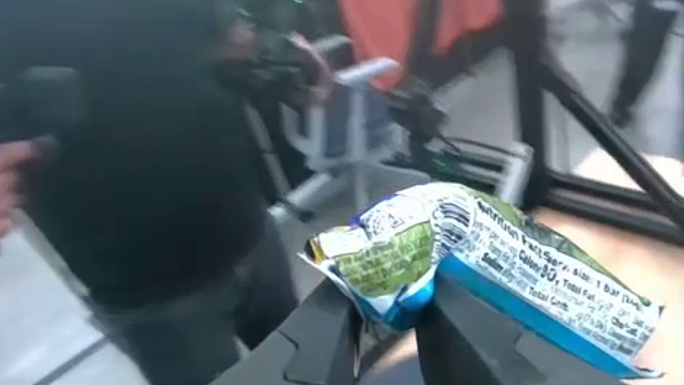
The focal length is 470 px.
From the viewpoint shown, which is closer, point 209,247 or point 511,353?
point 511,353

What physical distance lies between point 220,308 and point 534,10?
23.47 inches

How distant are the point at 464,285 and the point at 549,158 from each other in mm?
636

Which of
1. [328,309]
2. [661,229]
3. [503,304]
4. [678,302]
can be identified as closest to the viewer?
[328,309]

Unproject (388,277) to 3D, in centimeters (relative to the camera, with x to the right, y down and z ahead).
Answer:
(0.9, 1.7, 9.1)

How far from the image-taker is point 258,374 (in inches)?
2.36

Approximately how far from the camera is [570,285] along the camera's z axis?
111 mm

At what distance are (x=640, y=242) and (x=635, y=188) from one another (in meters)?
0.093

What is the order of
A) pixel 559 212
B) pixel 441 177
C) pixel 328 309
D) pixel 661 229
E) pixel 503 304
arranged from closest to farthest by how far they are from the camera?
pixel 328 309 < pixel 503 304 < pixel 661 229 < pixel 559 212 < pixel 441 177

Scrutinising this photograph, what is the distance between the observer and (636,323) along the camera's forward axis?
111 mm

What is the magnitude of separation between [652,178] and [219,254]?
0.603m

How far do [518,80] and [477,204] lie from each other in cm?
58.0

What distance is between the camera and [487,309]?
0.081 m

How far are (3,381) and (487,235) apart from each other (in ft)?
8.140

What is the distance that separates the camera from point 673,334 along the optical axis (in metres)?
0.522

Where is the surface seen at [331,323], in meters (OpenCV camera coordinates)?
(-0.002, 0.021, 0.076)

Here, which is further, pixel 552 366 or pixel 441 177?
pixel 441 177

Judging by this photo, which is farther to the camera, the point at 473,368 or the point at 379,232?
the point at 379,232

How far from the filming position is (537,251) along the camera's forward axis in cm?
11.1

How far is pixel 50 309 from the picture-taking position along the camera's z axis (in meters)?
2.221

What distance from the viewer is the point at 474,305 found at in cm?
8.3

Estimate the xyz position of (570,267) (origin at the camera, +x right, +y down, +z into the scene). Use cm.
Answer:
(5.5, 1.8, 11.2)

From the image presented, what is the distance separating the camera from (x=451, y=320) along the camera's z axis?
7.8cm
